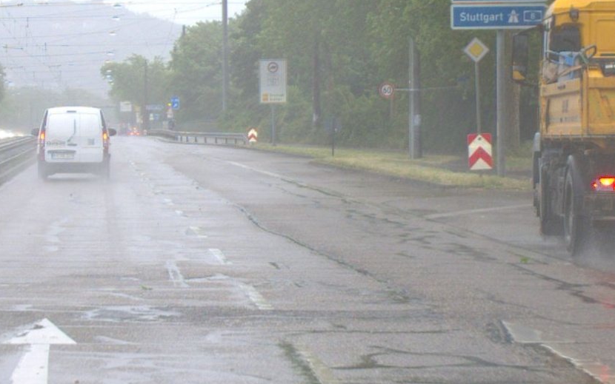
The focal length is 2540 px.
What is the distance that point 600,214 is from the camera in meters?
27.6

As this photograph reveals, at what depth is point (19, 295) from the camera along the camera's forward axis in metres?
21.3

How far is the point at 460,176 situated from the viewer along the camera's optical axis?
56499mm

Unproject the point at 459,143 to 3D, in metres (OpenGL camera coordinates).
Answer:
(3.28, 1.06, -55.06)

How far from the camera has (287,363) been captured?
15745mm

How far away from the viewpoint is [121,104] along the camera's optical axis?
198 ft

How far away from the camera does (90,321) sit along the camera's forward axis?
18884mm

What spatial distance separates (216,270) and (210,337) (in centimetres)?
694

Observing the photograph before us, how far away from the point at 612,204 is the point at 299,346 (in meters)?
9.95

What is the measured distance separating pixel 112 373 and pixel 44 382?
726mm

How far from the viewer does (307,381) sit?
581 inches

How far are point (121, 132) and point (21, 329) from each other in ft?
138

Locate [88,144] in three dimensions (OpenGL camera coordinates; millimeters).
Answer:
(-5179, 1108, -59919)

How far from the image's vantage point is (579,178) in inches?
1045

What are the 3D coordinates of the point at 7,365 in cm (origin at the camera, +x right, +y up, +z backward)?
(-186, -107, -1568)

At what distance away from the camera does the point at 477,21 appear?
189 feet

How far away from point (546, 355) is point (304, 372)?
6.55 feet
